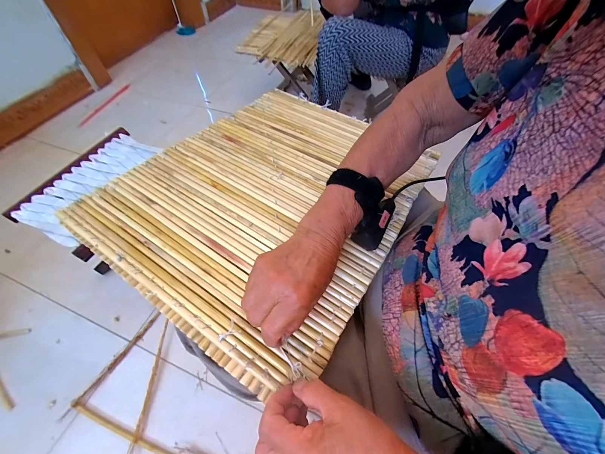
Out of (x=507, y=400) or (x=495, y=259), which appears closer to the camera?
(x=507, y=400)

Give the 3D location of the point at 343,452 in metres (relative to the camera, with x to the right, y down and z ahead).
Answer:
(0.029, 0.160, 0.185)

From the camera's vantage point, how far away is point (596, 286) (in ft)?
0.43

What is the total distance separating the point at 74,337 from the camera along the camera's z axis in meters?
0.66

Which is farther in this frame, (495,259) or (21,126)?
(21,126)

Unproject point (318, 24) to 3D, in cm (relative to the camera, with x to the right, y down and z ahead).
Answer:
(6.1, -77.0, 99.0)

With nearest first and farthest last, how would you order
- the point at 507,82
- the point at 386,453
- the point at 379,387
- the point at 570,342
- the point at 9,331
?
1. the point at 570,342
2. the point at 386,453
3. the point at 507,82
4. the point at 379,387
5. the point at 9,331

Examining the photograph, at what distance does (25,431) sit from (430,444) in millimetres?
802

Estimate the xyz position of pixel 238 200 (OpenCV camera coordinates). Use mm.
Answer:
(-90, -38, 367)

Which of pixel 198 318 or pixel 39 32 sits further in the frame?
pixel 39 32

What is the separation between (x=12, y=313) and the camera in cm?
68.6

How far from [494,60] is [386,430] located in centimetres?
30.2

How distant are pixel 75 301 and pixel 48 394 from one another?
212 millimetres

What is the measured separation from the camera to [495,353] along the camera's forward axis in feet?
0.53

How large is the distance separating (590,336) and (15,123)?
162.4 cm

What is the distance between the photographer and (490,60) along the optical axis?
0.21m

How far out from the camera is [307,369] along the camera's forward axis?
10.25 inches

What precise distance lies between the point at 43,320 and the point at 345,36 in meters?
1.09

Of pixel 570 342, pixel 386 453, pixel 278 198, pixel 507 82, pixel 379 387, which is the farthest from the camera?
pixel 278 198

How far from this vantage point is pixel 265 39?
97.4 cm

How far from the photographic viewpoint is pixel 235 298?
29.2 centimetres

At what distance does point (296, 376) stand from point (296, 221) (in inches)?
7.21

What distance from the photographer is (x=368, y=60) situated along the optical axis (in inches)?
30.49
